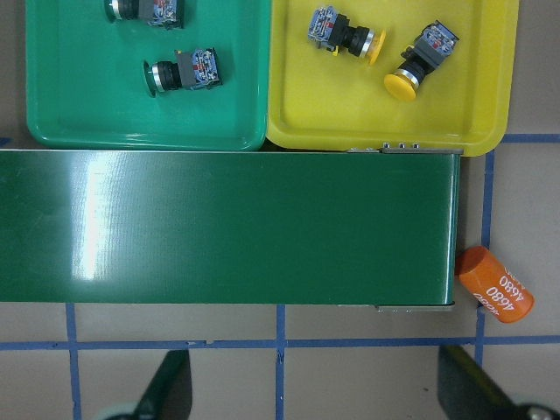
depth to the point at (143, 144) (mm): 438
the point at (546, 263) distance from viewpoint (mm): 479
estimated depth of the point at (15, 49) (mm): 444
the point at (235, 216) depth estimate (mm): 395
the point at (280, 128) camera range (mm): 432
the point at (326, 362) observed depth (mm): 487
